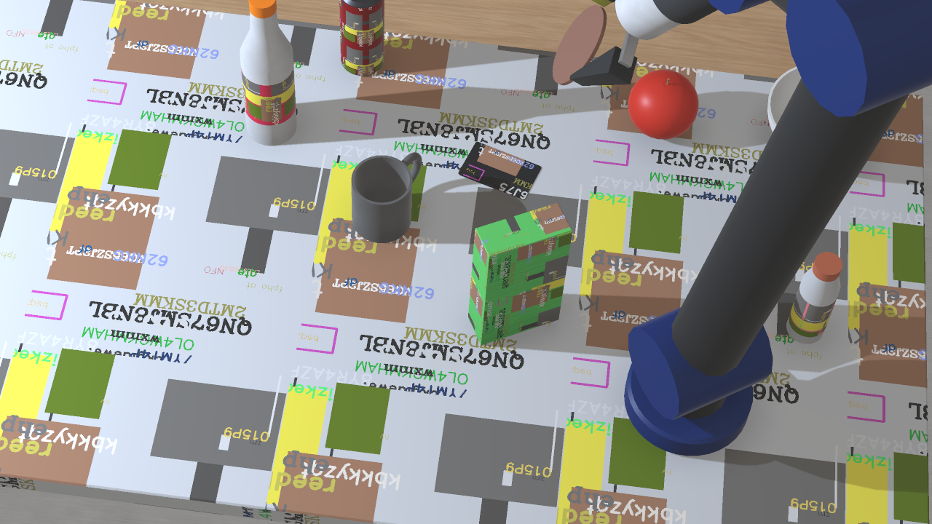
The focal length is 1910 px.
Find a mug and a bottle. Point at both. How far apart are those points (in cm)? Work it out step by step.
Mug: pixel (383, 196), depth ≈ 222.5 cm
Bottle: pixel (268, 77), depth ≈ 215.6 cm
Offset in the image plane ≈ 18.4 cm
Depth offset = 222.5 − 215.6 = 6.9 cm
Distance = √(offset in the image plane² + depth offset²) = √(18.4² + 6.9²) = 19.7 cm
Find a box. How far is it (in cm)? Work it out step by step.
Position in the image: (518, 273)
Opposite edges: (470, 289), (567, 258)
Apparent span = √((567 − 470)² + (289 − 258)²) = 102 px
Actual span ≈ 11.1 cm
Distance = focal length × actual span / apparent span = 1910 × 11.1 / 102 = 207.9 cm
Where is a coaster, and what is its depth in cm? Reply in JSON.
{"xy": [579, 44], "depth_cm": 198.4}
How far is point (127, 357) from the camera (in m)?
2.098
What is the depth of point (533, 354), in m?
2.121
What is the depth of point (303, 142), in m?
2.269
